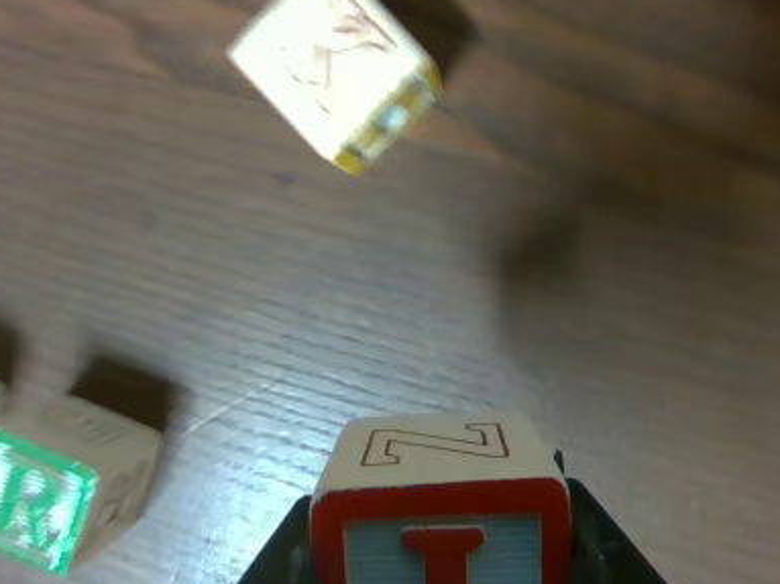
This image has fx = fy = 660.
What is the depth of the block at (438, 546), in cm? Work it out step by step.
Physical size ≈ 3.0 cm
Endpoints: (313, 550), (571, 543)
Size in the image = √((571 − 313)² + (550 − 543)²) = 258 px
Depth = focal length × physical size / size in the image = 660 × 3.0 / 258 = 7.7 cm
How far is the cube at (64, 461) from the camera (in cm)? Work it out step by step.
Physical size ≈ 3.9 cm
Endpoints: (26, 561), (87, 404)
Size in the image = √((87 − 26)² + (561 − 404)²) = 168 px
Depth = focal length × physical size / size in the image = 660 × 3.9 / 168 = 15.3 cm
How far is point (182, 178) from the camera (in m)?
0.170
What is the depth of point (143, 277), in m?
0.173
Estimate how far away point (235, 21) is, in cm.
16.5
